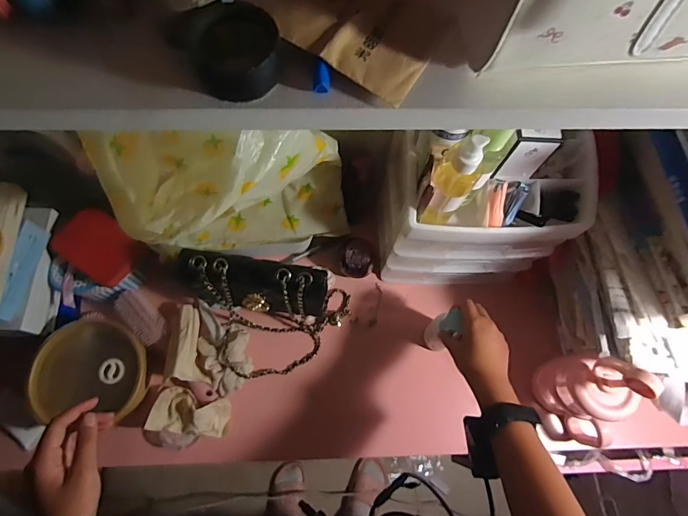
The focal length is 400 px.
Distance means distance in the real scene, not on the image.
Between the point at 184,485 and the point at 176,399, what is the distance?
0.859 meters

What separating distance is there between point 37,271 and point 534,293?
776mm

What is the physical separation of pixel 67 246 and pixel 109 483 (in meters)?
0.831

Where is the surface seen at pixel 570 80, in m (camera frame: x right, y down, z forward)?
(0.124, -0.098, 0.227)

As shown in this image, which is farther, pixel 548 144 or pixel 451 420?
pixel 451 420

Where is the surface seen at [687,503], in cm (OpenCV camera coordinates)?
(63.7, 45.6, 75.1)

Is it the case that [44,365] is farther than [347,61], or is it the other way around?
[44,365]

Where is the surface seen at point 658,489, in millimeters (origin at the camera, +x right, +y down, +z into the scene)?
(625, 463, 806)

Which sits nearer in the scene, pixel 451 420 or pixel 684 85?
pixel 684 85

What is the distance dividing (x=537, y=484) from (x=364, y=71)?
0.399 m

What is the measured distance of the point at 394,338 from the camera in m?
0.664

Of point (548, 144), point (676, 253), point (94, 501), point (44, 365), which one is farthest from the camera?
point (44, 365)

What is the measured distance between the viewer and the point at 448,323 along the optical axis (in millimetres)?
582

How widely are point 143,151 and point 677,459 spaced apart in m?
0.880

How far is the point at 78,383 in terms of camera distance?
1.903 feet

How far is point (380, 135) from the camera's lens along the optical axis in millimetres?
566

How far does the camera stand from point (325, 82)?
21.9 cm

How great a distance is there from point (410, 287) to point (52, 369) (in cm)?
55.9

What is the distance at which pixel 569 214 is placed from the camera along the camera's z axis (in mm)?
512

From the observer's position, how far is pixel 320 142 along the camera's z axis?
392 mm

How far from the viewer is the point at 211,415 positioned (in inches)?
23.21

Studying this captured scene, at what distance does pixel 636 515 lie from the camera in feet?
2.843

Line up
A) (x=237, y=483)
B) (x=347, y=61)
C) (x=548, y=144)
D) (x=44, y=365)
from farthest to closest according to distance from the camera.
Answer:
(x=237, y=483) > (x=44, y=365) > (x=548, y=144) > (x=347, y=61)
